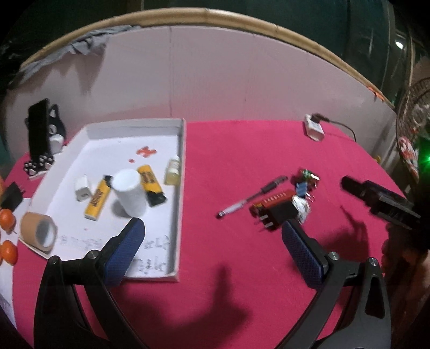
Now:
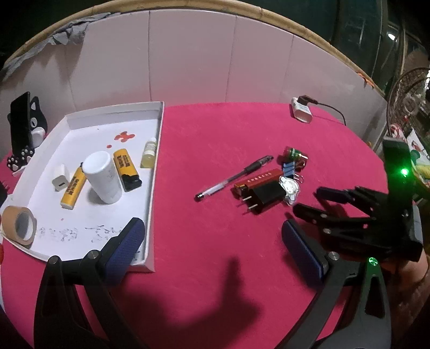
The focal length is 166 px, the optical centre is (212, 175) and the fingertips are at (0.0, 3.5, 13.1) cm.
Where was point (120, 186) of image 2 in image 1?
[145, 201]
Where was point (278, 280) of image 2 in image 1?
[288, 291]
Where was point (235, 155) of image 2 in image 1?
[252, 174]
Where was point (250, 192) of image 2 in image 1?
[267, 211]
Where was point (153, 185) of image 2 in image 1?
[178, 203]
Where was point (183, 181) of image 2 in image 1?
[205, 199]
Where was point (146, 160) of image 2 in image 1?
[171, 178]
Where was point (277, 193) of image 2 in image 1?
[290, 212]
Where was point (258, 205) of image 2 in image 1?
[273, 224]
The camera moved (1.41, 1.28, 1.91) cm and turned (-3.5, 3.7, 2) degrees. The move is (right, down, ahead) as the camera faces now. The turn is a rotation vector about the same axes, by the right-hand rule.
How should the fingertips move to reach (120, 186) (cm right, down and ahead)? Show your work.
Match in image 1: (145, 201)
Lens distortion: too large to triangulate
Estimated depth ≈ 18.5 cm
Right of the camera ≈ -11.5 cm
Down from the camera ≈ 1.4 cm
From the fingertips = (right, down, depth) - fingertips = (-11.5, 1.4, 18.5) - (0.0, 3.5, 13.1) = (-11.5, -2.1, 5.4) cm
Between the fingers? no
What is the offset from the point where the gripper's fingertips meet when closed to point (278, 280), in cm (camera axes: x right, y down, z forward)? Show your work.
Match in image 1: (288, 291)
Lens distortion: too large to triangulate
Estimated depth ≈ 13.5 cm
Right of the camera ≈ 6.7 cm
Down from the camera ≈ 10.7 cm
From the fingertips = (right, down, depth) - fingertips = (6.7, 10.7, 13.5) - (0.0, 3.5, 13.1) = (6.7, 7.2, 0.4) cm
Between the fingers? no
